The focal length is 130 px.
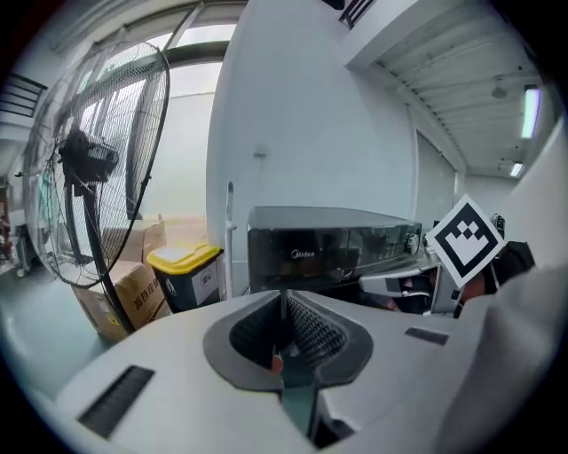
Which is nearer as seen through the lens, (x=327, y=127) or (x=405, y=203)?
(x=327, y=127)

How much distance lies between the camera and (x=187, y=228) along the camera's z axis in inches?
47.18

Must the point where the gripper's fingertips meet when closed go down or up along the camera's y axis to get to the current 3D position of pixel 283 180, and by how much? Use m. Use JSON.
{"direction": "up", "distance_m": 0.391}

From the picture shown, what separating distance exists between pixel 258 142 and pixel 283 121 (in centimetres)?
27.0

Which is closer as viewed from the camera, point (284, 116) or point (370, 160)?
point (284, 116)

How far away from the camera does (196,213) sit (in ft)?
3.925

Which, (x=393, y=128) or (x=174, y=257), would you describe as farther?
(x=393, y=128)

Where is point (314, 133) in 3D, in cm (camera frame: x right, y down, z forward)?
(26.4, -75.9, 98.3)

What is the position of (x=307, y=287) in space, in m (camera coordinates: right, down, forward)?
(0.054, 0.142, 0.279)

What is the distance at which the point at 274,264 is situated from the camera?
261mm

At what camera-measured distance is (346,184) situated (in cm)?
114.0

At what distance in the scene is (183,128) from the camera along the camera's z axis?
3.221ft

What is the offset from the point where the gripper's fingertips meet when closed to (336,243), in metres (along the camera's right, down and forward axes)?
(0.107, -0.012, 0.164)

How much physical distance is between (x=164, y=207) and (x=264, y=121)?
126.2 cm

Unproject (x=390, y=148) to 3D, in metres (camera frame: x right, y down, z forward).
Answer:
(1.259, -0.884, 1.194)

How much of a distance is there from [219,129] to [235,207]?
0.596 meters

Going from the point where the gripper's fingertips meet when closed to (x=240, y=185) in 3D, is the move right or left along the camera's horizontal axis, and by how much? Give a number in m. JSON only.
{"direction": "left", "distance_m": 0.324}

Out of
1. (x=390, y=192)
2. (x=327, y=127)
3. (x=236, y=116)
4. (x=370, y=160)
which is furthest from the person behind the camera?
(x=390, y=192)

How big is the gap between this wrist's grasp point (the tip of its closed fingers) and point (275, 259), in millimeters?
153

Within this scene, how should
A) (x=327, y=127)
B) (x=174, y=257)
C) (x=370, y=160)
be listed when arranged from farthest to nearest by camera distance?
(x=370, y=160), (x=327, y=127), (x=174, y=257)

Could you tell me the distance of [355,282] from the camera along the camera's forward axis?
30.1 cm

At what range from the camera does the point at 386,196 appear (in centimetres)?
128.8

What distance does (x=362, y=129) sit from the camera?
106.9 cm

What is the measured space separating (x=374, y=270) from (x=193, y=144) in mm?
1600

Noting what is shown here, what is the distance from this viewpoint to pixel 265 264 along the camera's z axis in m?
0.259

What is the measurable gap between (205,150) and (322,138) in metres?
1.078

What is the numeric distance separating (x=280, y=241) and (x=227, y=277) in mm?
379
